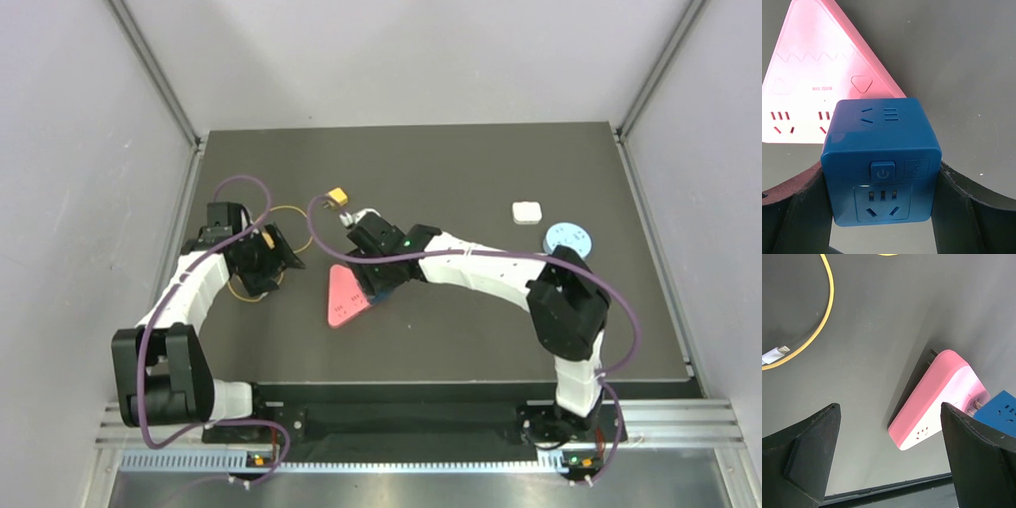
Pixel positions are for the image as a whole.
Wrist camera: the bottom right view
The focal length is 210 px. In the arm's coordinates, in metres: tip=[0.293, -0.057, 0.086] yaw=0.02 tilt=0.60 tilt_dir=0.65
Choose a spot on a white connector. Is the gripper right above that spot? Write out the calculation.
White connector: pixel (772, 354)
Going straight down, the gripper lands at: (855, 368)
Error right in the image ~ -0.066 m
Error up in the image ~ 0.033 m
Image right, in the arm's axes = (cos(yaw), sin(yaw)) = (cos(0.02), sin(0.02)) = (1.000, 0.020)
Image up, in the arm's axes = (-sin(yaw), cos(yaw)) = (-0.020, 1.000)
Move = error right * image right + error up * image up = -0.066 * (1.000, 0.020) + 0.033 * (-0.020, 1.000) = (-0.067, 0.032) m
Target = tip + move = (0.293, -0.057) + (-0.067, 0.032) = (0.226, -0.025) m
Distance to move = sqrt((-0.067)**2 + 0.032**2) = 0.074 m
Lined up (within 0.02 m)? 0.074 >= 0.02, so no
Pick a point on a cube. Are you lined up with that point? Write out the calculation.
Cube: pixel (1010, 415)
Going straight down, the gripper lands at: (855, 368)
Error right in the image ~ 0.151 m
Error up in the image ~ -0.062 m
Image right, in the arm's axes = (cos(yaw), sin(yaw)) = (cos(0.02), sin(0.02)) = (1.000, 0.020)
Image up, in the arm's axes = (-sin(yaw), cos(yaw)) = (-0.020, 1.000)
Move = error right * image right + error up * image up = 0.151 * (1.000, 0.020) + (-0.062) * (-0.020, 1.000) = (0.152, -0.059) m
Target = tip + move = (0.293, -0.057) + (0.152, -0.059) = (0.445, -0.116) m
Distance to move = sqrt(0.152**2 + (-0.059)**2) = 0.163 m
Lined up (within 0.02 m)? 0.163 >= 0.02, so no
